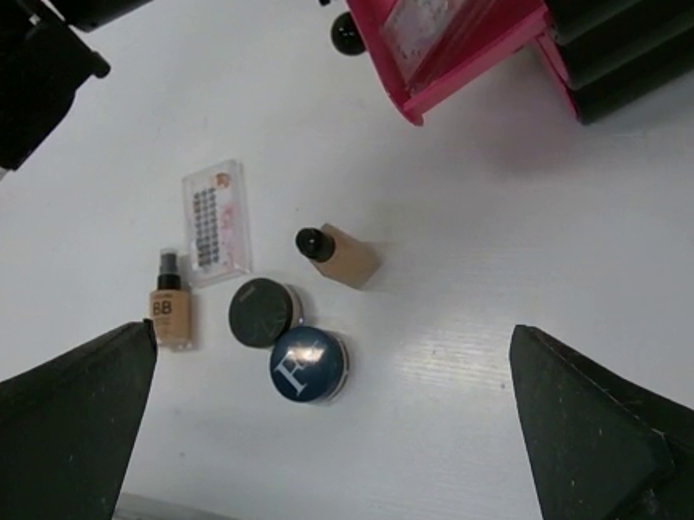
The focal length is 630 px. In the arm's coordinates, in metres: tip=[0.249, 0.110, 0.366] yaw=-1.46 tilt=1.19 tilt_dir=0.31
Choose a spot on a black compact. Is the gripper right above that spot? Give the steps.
Black compact: pixel (266, 308)
Spot straight below the gripper: (565, 406)
Error right in the image ≈ -0.238 m
Error up in the image ≈ 0.087 m
Image right, in the arm's axes = (cos(yaw), sin(yaw)) = (cos(-1.46), sin(-1.46)) = (0.111, -0.994)
Image up, in the arm's axes = (-sin(yaw), cos(yaw)) = (0.994, 0.111)
Move = error right × image right + error up × image up = -0.238 × (0.111, -0.994) + 0.087 × (0.994, 0.111) = (0.060, 0.246) m
Goal = tip + move = (0.249, 0.110) + (0.060, 0.246) = (0.309, 0.356) m
Distance to move = √(0.060² + 0.246²) = 0.253 m
Lined up (within 0.02 m)? 0.253 ≥ 0.02, so no
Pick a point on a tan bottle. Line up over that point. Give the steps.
Tan bottle: pixel (341, 256)
Spot straight below the gripper: (565, 406)
Error right in the image ≈ -0.147 m
Error up in the image ≈ 0.113 m
Image right, in the arm's axes = (cos(yaw), sin(yaw)) = (cos(-1.46), sin(-1.46)) = (0.111, -0.994)
Image up, in the arm's axes = (-sin(yaw), cos(yaw)) = (0.994, 0.111)
Move = error right × image right + error up × image up = -0.147 × (0.111, -0.994) + 0.113 × (0.994, 0.111) = (0.096, 0.159) m
Goal = tip + move = (0.249, 0.110) + (0.096, 0.159) = (0.345, 0.269) m
Distance to move = √(0.096² + 0.159²) = 0.186 m
Lined up already (within 0.02 m)? 0.186 ≥ 0.02, so no
